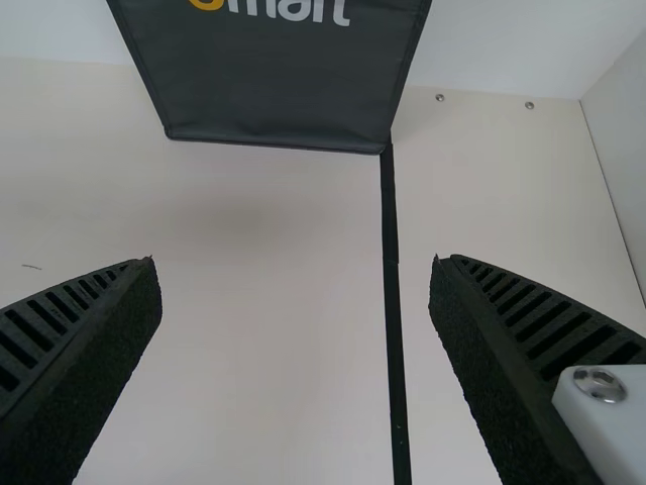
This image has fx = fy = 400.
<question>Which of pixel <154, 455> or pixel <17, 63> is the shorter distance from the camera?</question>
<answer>Of pixel <17, 63> and pixel <154, 455>, the one nearer the lens is pixel <154, 455>.</answer>
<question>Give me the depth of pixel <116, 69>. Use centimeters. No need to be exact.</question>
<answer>The distance between the camera and pixel <116, 69> comes out to 58 centimetres.</answer>
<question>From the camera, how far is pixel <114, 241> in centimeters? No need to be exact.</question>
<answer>From where the picture was taken, pixel <114, 241> is about 46 centimetres away.</answer>
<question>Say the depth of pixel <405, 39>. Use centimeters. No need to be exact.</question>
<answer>Pixel <405, 39> has a depth from the camera of 38 centimetres.</answer>
